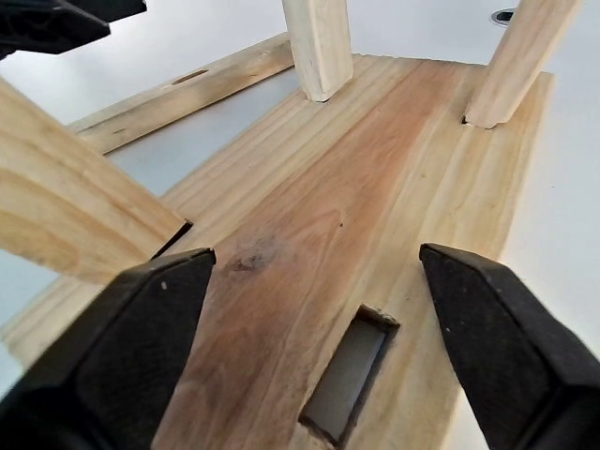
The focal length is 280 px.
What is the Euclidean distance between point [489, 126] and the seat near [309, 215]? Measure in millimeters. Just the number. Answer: 105
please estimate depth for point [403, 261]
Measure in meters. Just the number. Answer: 0.103
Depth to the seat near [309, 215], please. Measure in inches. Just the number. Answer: 4.8
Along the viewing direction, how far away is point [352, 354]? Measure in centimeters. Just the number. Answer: 8.6
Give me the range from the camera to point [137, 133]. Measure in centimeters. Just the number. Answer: 22.3
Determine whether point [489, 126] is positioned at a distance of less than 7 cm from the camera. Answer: No.
